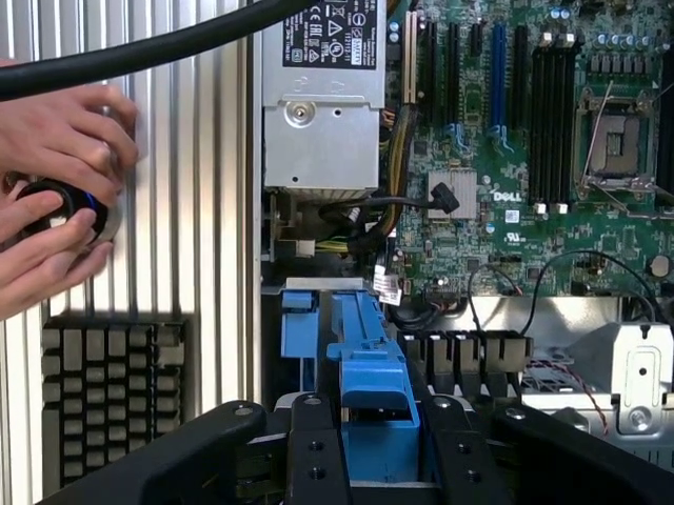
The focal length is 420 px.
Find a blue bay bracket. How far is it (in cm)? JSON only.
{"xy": [380, 447], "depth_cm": 10.6}
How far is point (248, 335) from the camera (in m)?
0.396
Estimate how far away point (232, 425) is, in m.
0.095
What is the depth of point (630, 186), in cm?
38.2
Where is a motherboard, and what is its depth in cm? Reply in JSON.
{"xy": [546, 97], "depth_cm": 37.6}
